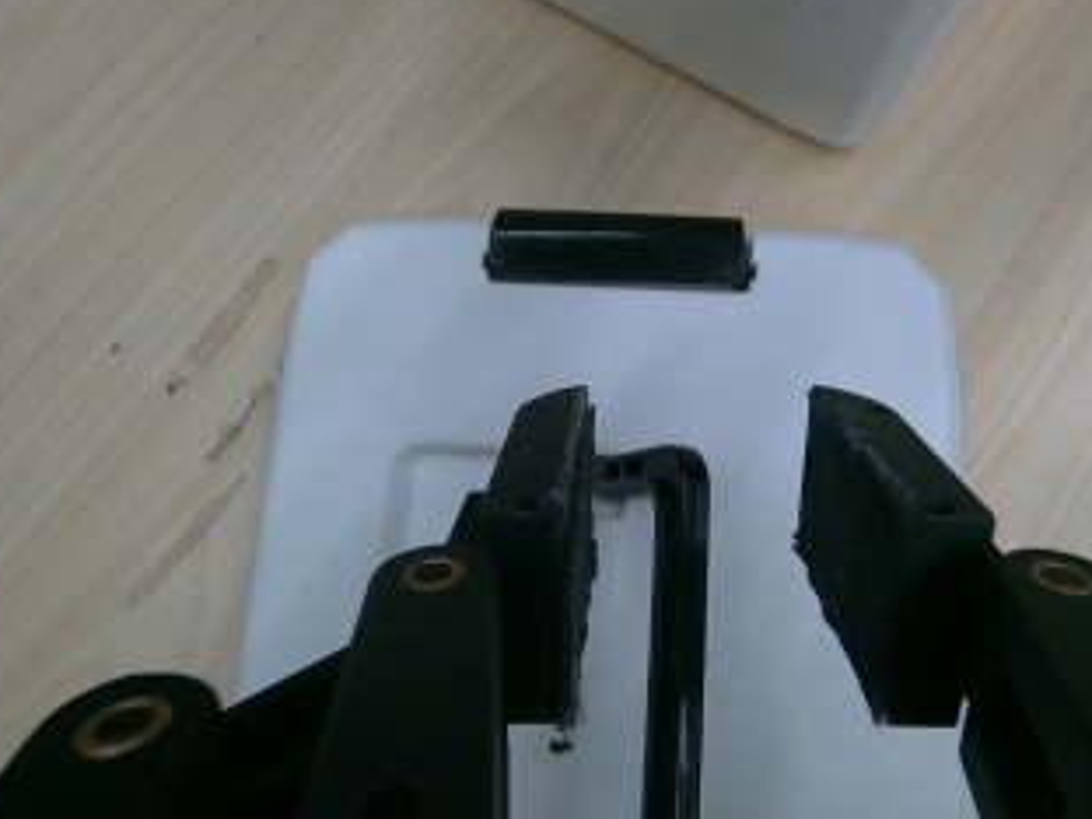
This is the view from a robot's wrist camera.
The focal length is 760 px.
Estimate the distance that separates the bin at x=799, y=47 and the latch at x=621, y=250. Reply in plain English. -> Measured in 3D, the distance from the bin to the latch is 0.069 metres.
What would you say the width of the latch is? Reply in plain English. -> Side to side, the width of the latch is about 0.019 metres.
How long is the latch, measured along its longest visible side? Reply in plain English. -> The maximum extent of the latch is roughly 0.069 metres.
